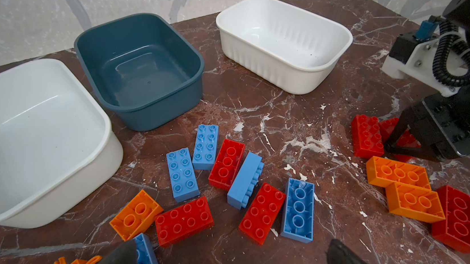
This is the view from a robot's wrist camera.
The small orange plastic brick near <135, 218> doesn't move. Which direction in the frame, up or down, does the blue brick near <178, 158> have to travel to reach it? Answer: down
So, are my fingers currently left of the small orange plastic brick near <135, 218>? (Y/N) Answer: N
To withdraw sideways from the blue brick near <178, 158>, should the gripper move to the left or to the right? Answer: right
Is advancing the gripper 30 centimetres too little to take its fingertips up to the blue brick near <178, 158>? (Y/N) Answer: N
